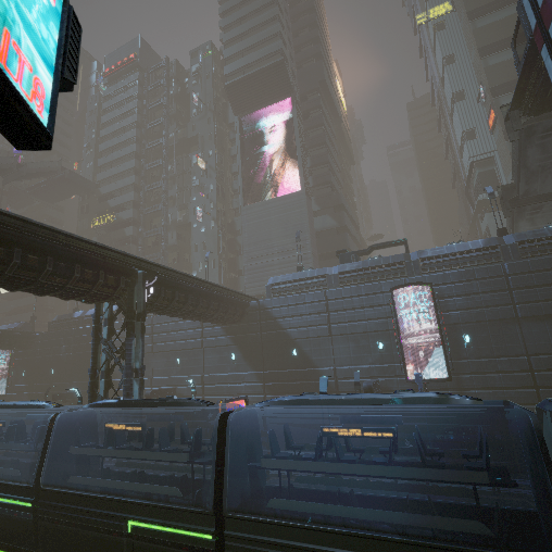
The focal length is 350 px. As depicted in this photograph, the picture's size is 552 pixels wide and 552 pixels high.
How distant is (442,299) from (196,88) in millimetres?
52788

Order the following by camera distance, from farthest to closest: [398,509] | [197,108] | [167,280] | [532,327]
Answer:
[197,108] > [532,327] > [167,280] > [398,509]

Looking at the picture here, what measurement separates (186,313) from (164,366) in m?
11.8

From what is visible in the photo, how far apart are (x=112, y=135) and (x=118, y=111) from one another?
14.9 ft

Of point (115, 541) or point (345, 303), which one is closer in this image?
point (115, 541)

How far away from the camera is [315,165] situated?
156 feet

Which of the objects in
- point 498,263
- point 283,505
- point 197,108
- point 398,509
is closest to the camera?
point 283,505

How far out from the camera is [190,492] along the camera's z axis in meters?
12.9

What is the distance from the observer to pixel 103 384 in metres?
19.1

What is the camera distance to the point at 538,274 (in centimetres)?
2340

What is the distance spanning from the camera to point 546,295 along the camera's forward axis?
23036 millimetres

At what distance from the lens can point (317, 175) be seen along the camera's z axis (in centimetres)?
4676

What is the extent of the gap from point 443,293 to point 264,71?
38.6 metres

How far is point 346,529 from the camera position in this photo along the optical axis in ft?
29.1

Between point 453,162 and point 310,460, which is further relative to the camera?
point 453,162

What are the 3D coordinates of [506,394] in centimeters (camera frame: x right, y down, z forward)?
(1404, 725, 2274)

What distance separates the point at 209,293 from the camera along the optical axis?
982 inches

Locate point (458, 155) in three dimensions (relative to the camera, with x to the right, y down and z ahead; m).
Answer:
(26.29, -17.68, 52.66)

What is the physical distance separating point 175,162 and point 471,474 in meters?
56.6

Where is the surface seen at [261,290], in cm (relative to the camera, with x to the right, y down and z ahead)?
(-202, 172, 4312)

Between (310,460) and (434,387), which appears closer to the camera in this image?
(310,460)

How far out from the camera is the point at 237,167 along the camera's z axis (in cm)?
4835

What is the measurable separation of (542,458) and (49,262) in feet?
55.7
